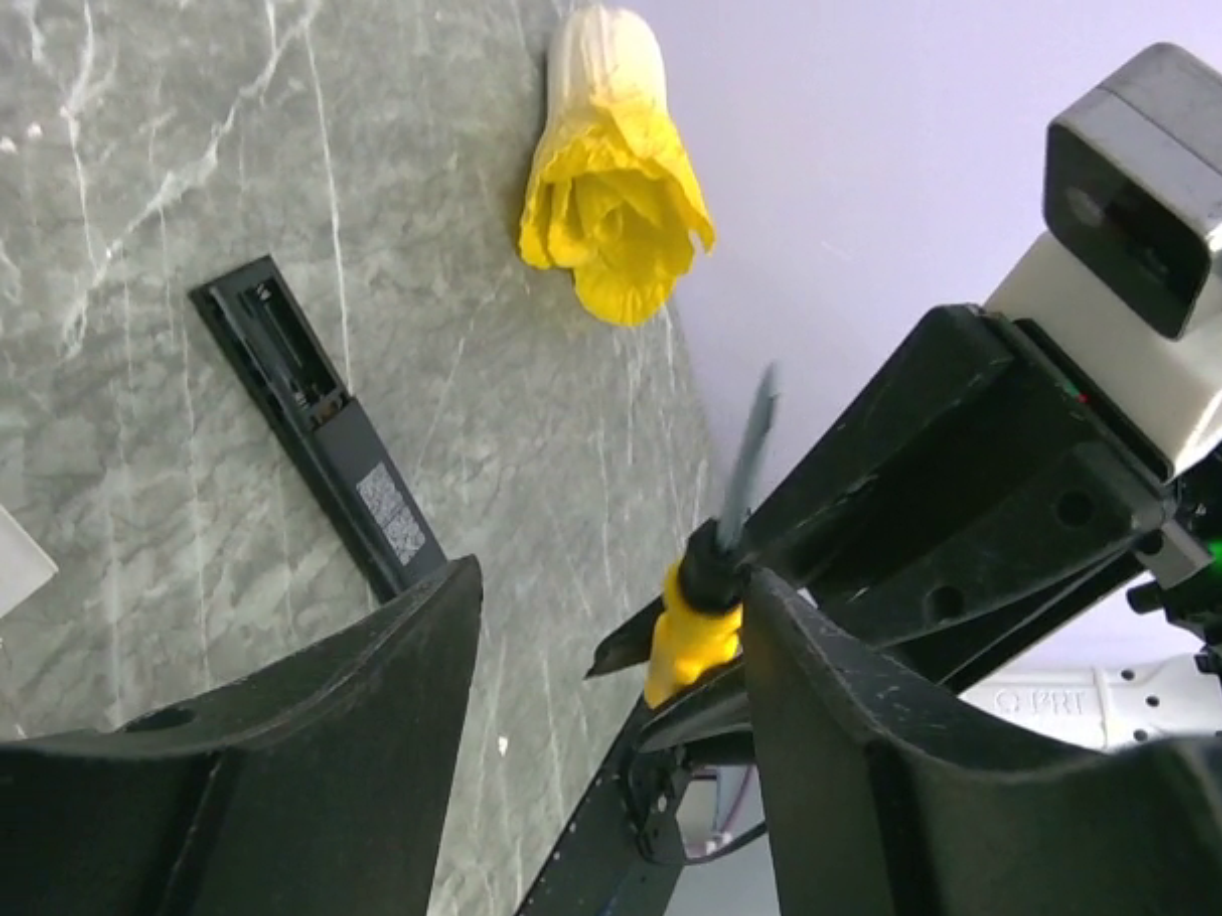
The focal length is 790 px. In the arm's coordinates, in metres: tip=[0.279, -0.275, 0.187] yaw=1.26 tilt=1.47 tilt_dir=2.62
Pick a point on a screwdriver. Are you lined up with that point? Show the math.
Screwdriver: at (695, 633)
Going straight down, the gripper lands at: (65, 666)
Offset right in the image ≈ 0.037 m
Offset up in the image ≈ -0.001 m
Image right, in the arm's axes = (cos(yaw), sin(yaw)) = (cos(1.26), sin(1.26)) = (0.306, 0.952)
Image up, in the arm's axes = (-sin(yaw), cos(yaw)) = (-0.952, 0.306)
Move = offset right * image right + offset up * image up = 0.037 * (0.306, 0.952) + (-0.001) * (-0.952, 0.306) = (0.012, 0.035) m
Goal = tip + move = (0.279, -0.275) + (0.012, 0.035) = (0.291, -0.240) m
Length of the move = sqrt(0.012^2 + 0.035^2) = 0.037 m
Lined up (within 0.02 m)? 0.037 >= 0.02, so no
